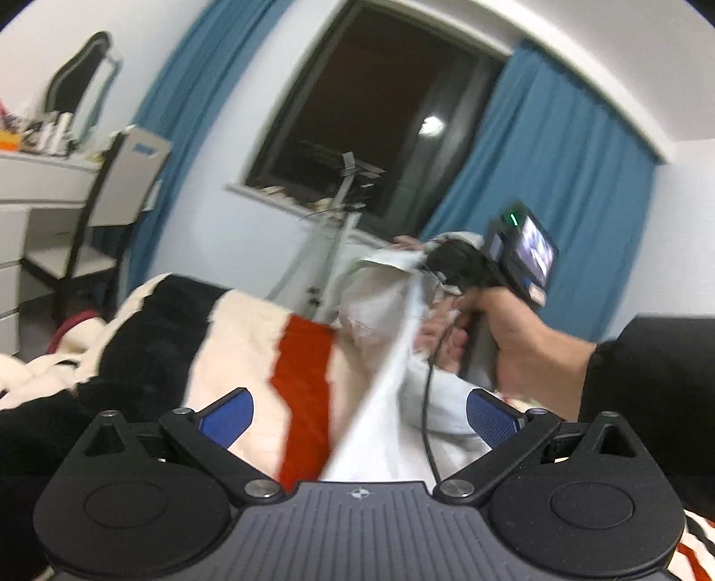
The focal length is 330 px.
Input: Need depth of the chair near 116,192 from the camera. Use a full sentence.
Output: The distance between the lens and the chair near 116,192 is 0.83 m.
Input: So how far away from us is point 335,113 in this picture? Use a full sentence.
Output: The distance from the camera to point 335,113 is 1.59 m.
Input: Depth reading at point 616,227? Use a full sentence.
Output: Point 616,227 appears at a camera distance of 1.66 m.
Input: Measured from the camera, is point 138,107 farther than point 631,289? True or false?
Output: False
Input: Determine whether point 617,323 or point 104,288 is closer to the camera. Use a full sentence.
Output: Out of point 617,323 and point 104,288, closest to the camera is point 104,288.
